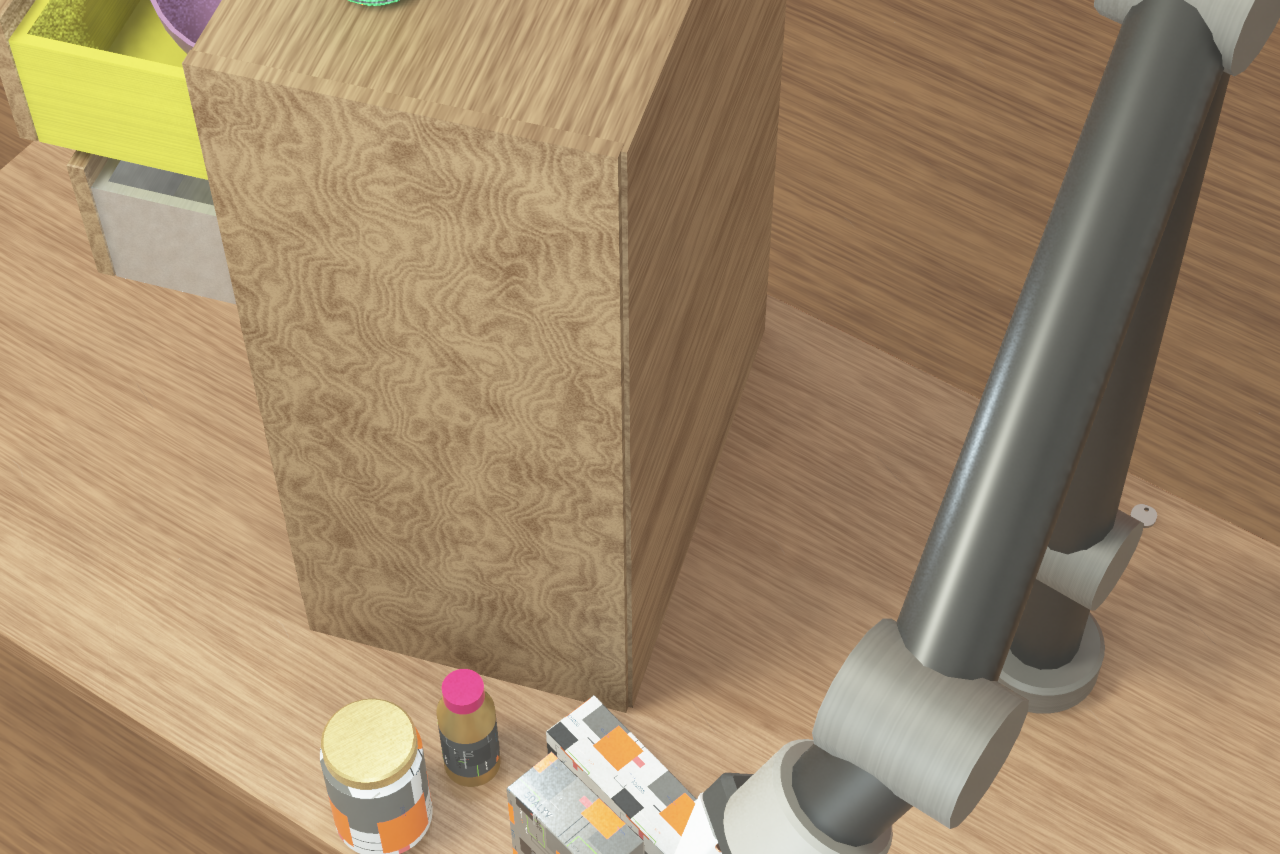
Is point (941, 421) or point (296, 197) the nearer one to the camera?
point (296, 197)

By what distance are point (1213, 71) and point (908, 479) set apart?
0.750m

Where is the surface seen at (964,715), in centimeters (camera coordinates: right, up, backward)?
(15.2, -13.6, -104.9)

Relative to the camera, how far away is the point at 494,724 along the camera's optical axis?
5.302ft

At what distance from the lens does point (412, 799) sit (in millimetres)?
1575

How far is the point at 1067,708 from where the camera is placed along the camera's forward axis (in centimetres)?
169.2

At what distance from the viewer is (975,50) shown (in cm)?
335.8

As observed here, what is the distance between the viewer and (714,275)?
1601 mm

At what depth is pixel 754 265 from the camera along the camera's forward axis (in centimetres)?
178.0

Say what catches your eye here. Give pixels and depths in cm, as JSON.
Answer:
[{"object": "bottle", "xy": [468, 729], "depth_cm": 159.6}]

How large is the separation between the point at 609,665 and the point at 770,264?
4.986ft

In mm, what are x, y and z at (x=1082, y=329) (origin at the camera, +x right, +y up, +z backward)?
(215, 47, -1087)

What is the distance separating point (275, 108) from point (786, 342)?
2.414 feet

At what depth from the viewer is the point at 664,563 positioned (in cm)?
168.6

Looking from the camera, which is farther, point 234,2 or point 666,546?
point 666,546

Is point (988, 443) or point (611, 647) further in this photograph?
point (611, 647)

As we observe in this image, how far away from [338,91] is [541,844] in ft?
1.718

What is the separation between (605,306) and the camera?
1321 millimetres
